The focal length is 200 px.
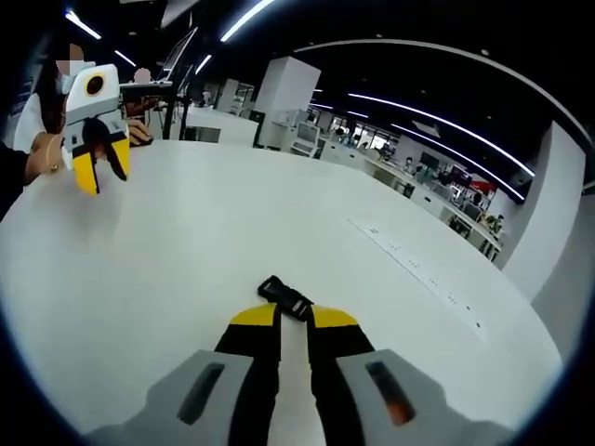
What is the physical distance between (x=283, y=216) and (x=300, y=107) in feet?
16.476

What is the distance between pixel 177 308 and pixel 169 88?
801mm

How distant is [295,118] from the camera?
3.678 metres

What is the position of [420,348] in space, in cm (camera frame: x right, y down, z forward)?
(10.9, 11.2, 12.0)

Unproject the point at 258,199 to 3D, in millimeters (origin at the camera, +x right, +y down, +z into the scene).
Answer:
(-55, -33, 279)

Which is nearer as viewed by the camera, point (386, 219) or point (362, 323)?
point (362, 323)

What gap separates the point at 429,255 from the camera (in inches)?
11.87

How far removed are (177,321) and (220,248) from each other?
3.25 inches

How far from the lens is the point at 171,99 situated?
60.7 centimetres

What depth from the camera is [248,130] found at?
6.195ft

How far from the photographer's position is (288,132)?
12.011 feet

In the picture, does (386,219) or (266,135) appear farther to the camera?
(266,135)

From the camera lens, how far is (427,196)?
180.8cm

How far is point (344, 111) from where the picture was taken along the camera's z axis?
508.4cm

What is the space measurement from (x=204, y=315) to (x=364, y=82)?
17.924 feet

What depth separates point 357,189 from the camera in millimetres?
539
